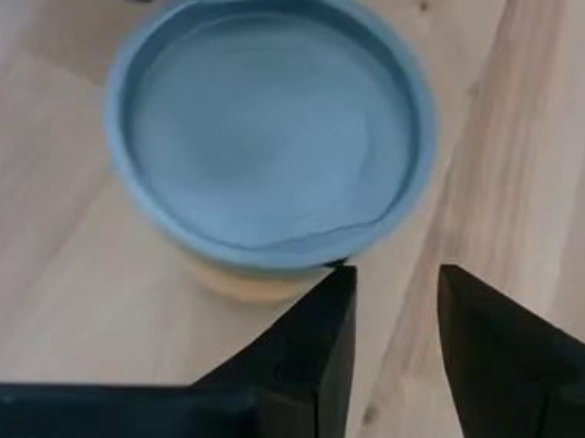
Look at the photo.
[INFO] camera-to-loose can distance: 3.9 inches
[INFO] planar end effector move to the loose can: left: 1.0 inches, then up: 1.3 inches
